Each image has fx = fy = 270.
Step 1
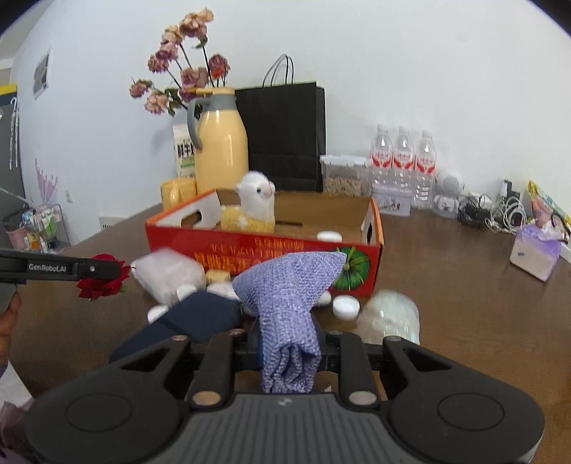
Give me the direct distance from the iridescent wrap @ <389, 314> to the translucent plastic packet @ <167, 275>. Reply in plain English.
Taking depth into account, the iridescent wrap @ <389, 314> and the translucent plastic packet @ <167, 275> are 23.7 cm apart.

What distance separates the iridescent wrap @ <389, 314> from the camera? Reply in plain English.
The range from the camera to the iridescent wrap @ <389, 314> is 20.1 cm.

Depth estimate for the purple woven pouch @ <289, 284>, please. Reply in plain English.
The camera depth at the purple woven pouch @ <289, 284> is 12.8 cm.

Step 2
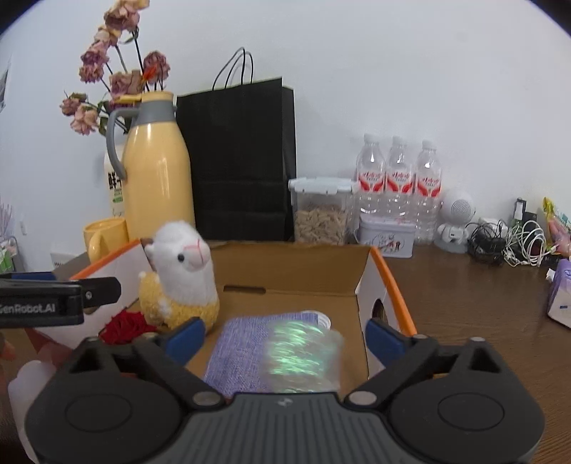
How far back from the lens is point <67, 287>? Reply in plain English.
The distance between the lens and point <67, 287> is 10.6 cm.

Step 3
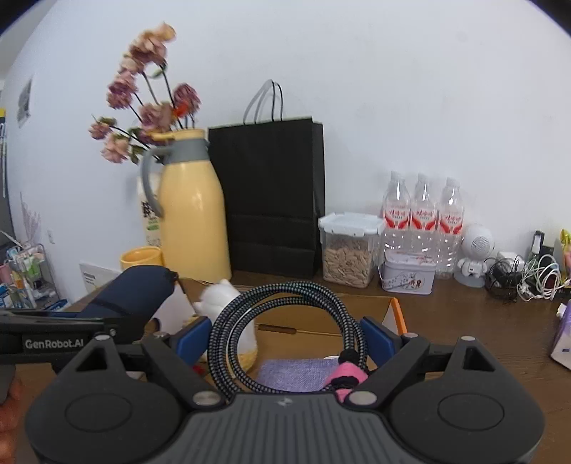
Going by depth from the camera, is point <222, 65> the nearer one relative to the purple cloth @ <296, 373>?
No.

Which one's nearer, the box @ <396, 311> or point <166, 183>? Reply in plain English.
When the box @ <396, 311> and point <166, 183> are compared by distance to the camera, the closer is the box @ <396, 311>.

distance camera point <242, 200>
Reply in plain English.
Judging by eye, point <242, 200> is 56.1 cm from the camera.

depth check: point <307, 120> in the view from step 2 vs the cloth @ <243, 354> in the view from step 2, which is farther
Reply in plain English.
As for point <307, 120> in the view from step 2 and the cloth @ <243, 354> in the view from step 2, the farther away is point <307, 120> in the view from step 2.

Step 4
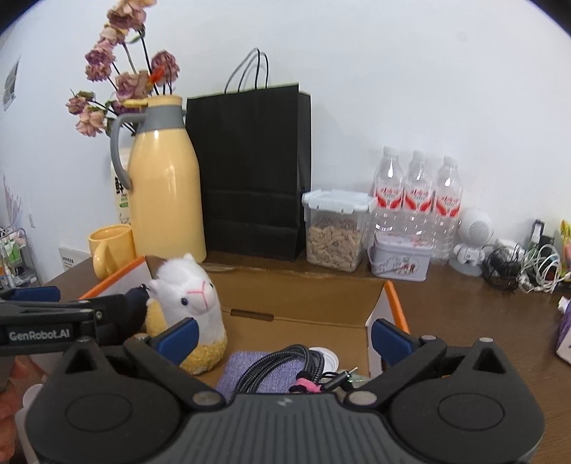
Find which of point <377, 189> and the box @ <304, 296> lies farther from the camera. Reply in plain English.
In terms of distance to the camera, between point <377, 189> and the box @ <304, 296> the larger belongs to point <377, 189>.

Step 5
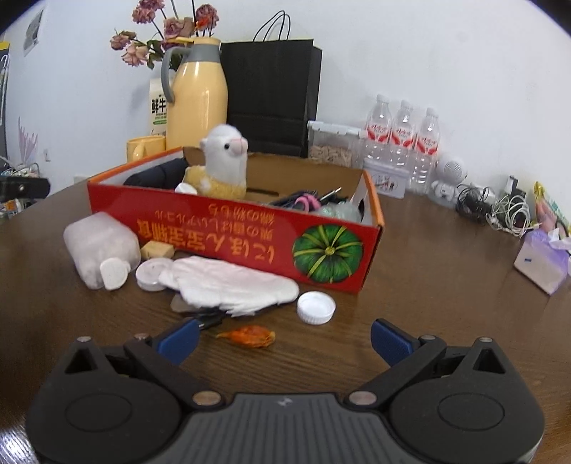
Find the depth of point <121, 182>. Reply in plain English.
Point <121, 182> appears at a camera distance of 29.8 cm.

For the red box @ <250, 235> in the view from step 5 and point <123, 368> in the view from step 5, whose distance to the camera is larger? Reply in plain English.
Comparing the red box @ <250, 235> in the view from step 5 with point <123, 368> in the view from step 5, the object at greater depth is the red box @ <250, 235> in the view from step 5.

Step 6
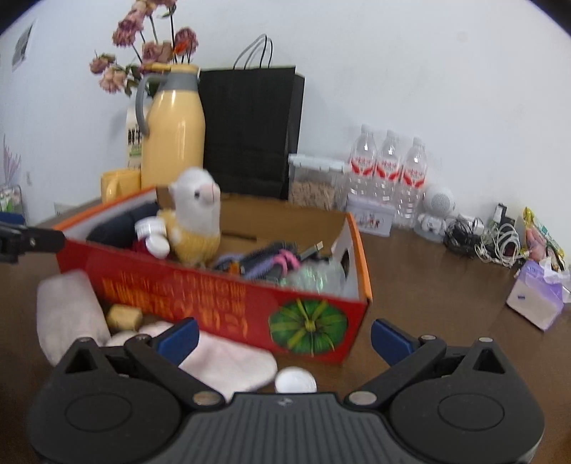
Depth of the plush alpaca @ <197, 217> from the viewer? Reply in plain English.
The plush alpaca @ <197, 217> appears at a camera distance of 28.2 cm.

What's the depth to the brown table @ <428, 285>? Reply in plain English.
The brown table @ <428, 285> appears at a camera distance of 35.7 cm.

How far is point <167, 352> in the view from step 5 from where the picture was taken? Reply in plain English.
The camera is separated from point <167, 352> in the view from step 5 by 9.6 cm.

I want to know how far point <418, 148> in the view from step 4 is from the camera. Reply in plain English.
The z-distance from the camera to point <418, 148> in the view from step 4 is 46.4 cm.

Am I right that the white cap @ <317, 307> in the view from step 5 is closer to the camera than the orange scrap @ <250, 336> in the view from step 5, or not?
No.

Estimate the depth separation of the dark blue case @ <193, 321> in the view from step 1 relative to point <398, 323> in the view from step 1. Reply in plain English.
Relative to the camera, the dark blue case @ <193, 321> in the view from step 1 is deeper than point <398, 323> in the view from step 1 by 4.0 cm.

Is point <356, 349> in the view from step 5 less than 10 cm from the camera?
No.

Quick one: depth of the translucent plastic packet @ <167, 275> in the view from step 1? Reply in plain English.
The translucent plastic packet @ <167, 275> in the view from step 1 has a depth from the camera of 28.5 cm.

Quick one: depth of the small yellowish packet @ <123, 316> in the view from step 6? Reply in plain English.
The z-distance from the camera to the small yellowish packet @ <123, 316> in the view from step 6 is 20.3 cm.

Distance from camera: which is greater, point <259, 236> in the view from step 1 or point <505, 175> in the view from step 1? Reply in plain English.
Of the pair point <259, 236> in the view from step 1 and point <505, 175> in the view from step 1, the one farther out is point <505, 175> in the view from step 1.

